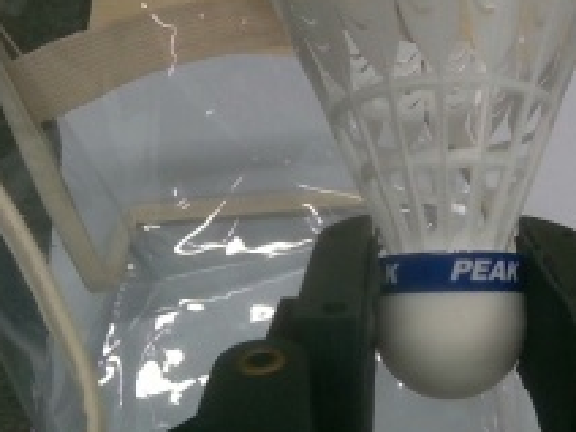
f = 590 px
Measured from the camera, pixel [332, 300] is 79 millimetres away.
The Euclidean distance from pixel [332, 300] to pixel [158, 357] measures 261 millimetres.
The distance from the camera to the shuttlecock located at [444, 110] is 84 millimetres.
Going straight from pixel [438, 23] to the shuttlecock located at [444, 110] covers 12 millimetres.
